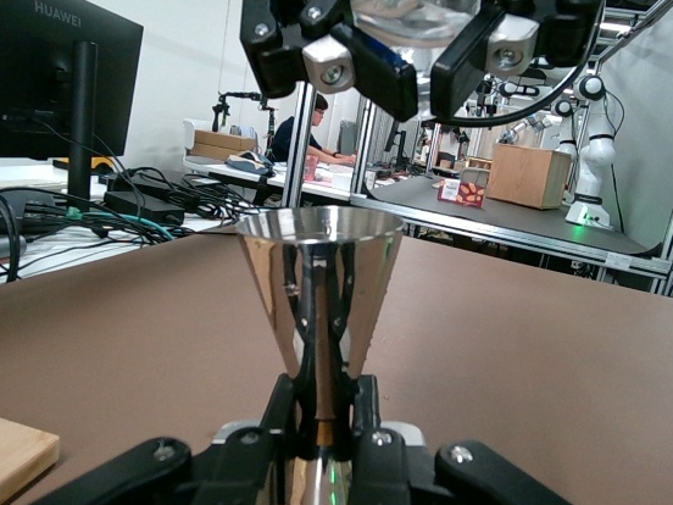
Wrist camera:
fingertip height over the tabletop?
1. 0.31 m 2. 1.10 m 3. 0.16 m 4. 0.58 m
3. 0.16 m
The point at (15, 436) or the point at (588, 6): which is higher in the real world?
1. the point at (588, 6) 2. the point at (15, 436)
1. the point at (588, 6)
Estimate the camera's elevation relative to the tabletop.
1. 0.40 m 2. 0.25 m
2. 0.25 m
